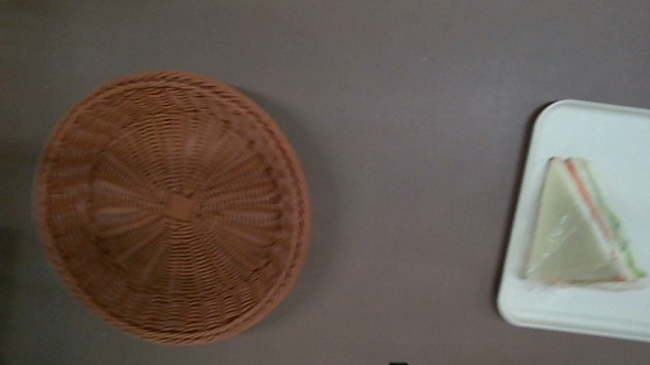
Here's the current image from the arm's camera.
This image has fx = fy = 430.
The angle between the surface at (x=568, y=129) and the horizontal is 1°.
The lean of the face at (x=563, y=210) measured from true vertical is 66°.
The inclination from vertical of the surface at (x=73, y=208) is 36°.
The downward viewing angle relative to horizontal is 83°.
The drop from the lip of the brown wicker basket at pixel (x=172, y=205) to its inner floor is 4.2 centimeters.
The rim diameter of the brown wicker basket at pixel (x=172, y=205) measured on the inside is 27.0 centimeters.
